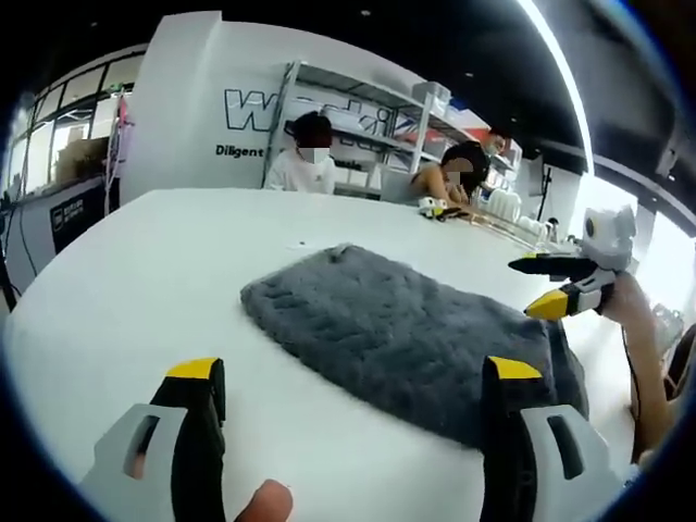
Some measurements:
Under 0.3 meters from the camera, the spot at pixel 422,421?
Yes

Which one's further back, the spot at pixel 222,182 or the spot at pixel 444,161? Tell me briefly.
It would be the spot at pixel 222,182.

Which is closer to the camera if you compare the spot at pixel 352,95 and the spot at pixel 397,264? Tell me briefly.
The spot at pixel 397,264, it seems.

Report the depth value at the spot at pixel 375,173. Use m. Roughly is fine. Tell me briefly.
Approximately 2.6 meters.

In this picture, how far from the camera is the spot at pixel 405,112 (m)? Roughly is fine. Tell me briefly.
2.6 meters or so.

